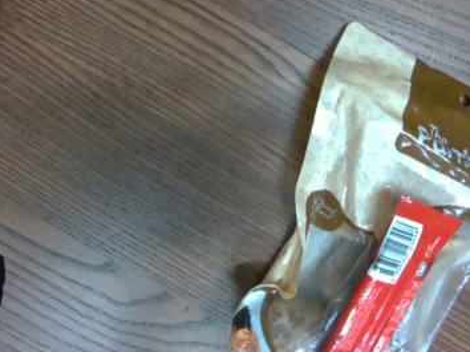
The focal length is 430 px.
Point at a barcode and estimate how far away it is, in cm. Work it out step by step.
Pixel: (400, 241)
Edge pixels: (382, 280), (410, 220)
Size in the image = √((410 − 382)² + (280 − 220)²) = 66 px
Actual size ≈ 3.2 cm
Depth = focal length × actual size ÷ size in the image = 430 × 3.2 ÷ 66 = 20.8 cm
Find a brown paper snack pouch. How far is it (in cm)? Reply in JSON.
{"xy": [414, 138], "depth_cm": 21.2}
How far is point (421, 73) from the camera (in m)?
0.24
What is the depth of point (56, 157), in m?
0.25
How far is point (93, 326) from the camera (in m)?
0.26
